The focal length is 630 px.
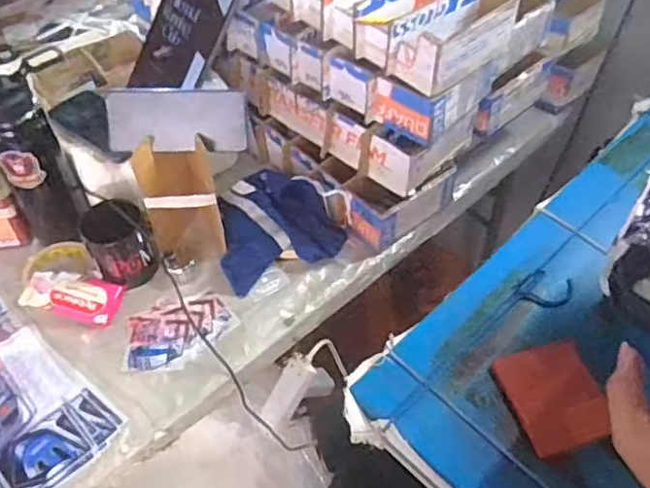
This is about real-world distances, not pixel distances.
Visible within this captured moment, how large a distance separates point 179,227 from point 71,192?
0.15 metres

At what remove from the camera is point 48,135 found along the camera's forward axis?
829 mm

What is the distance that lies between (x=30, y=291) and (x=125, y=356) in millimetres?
157

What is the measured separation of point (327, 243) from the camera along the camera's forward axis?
0.89 metres

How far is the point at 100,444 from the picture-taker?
74.5 centimetres

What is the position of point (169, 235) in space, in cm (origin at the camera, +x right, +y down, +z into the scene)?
(-22.1, -1.2, 91.8)

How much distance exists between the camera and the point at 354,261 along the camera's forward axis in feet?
3.06

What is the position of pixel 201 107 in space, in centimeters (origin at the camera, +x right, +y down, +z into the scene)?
(-15.5, -17.3, 80.4)

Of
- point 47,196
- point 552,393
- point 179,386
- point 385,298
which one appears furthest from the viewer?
point 385,298

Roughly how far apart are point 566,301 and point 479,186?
1.392 feet

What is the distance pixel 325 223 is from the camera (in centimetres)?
89.7

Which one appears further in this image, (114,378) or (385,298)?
(385,298)

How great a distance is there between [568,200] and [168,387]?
0.52 metres

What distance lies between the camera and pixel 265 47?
919 millimetres

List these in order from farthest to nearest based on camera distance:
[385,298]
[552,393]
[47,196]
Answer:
[385,298], [47,196], [552,393]

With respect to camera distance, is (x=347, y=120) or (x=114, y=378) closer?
(x=114, y=378)

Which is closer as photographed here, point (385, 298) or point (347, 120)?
point (347, 120)

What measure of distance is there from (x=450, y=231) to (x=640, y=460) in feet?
5.57

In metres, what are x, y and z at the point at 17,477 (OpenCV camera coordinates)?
(-0.336, 0.255, 0.724)

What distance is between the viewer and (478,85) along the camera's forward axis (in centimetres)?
84.2

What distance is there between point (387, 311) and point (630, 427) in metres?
1.37

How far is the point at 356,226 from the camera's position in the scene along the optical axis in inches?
36.07

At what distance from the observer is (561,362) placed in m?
0.58
